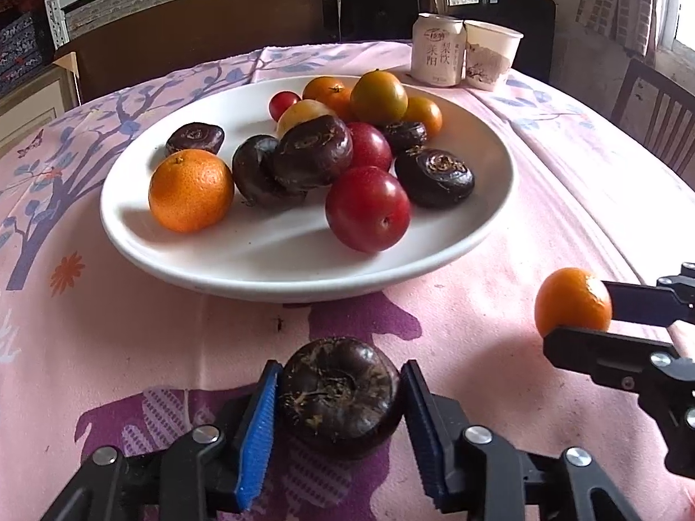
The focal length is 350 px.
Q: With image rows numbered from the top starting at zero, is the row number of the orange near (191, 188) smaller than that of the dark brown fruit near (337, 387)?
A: Yes.
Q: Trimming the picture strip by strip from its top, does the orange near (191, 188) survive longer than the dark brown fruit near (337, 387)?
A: No.
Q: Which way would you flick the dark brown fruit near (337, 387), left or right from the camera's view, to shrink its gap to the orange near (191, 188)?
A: Left.
